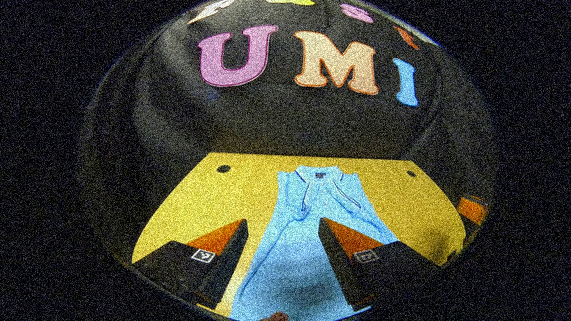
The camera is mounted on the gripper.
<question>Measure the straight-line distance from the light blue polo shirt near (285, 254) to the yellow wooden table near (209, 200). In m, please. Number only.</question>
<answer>0.267</answer>
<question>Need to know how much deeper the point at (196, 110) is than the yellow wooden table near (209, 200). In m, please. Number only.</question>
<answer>0.097</answer>
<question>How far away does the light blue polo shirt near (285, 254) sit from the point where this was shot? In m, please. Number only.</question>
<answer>0.229</answer>
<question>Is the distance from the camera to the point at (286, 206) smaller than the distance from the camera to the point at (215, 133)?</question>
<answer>Yes.</answer>
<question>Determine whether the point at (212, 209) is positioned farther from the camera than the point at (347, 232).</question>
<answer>Yes.</answer>
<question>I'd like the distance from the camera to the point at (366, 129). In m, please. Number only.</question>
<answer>0.489</answer>
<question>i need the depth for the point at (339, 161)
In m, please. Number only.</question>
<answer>0.560</answer>
